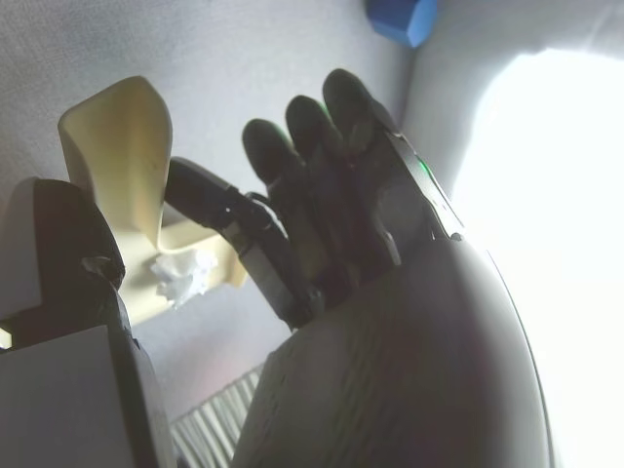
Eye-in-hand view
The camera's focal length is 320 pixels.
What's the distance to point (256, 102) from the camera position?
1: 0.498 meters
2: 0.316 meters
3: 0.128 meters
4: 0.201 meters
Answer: 4
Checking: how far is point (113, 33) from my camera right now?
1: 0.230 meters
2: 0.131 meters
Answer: 2
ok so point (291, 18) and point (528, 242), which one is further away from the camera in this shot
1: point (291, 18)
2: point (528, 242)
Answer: 2
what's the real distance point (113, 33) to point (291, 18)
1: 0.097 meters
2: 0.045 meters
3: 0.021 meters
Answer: 1
